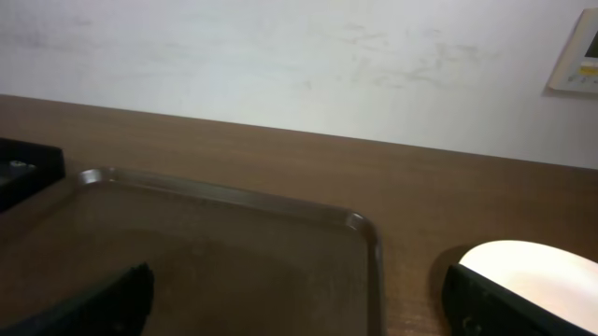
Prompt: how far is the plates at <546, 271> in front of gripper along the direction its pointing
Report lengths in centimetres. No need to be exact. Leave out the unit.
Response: 17

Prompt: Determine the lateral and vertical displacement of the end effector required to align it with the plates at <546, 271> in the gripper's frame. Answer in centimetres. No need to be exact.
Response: 26 to the right, 16 down

